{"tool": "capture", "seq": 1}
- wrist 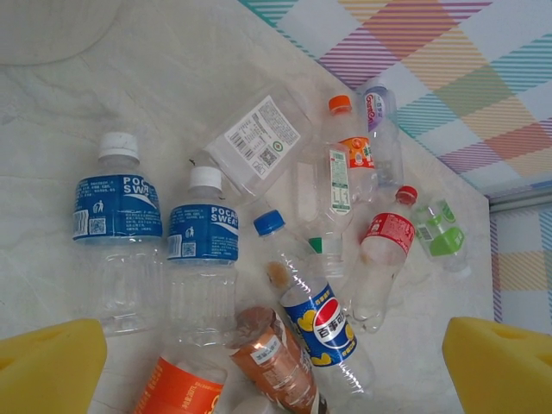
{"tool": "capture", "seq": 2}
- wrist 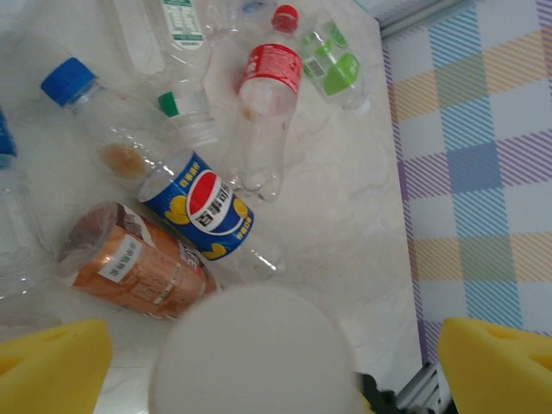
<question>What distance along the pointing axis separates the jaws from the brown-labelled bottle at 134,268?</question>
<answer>approx. 100 mm</answer>
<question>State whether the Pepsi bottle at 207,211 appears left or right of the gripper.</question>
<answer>left</answer>
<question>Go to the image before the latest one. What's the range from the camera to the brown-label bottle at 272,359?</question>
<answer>approx. 301 mm</answer>
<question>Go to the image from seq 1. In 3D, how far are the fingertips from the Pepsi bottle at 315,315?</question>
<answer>approx. 269 mm</answer>
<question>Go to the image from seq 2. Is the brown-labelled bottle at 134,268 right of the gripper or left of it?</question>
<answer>left</answer>
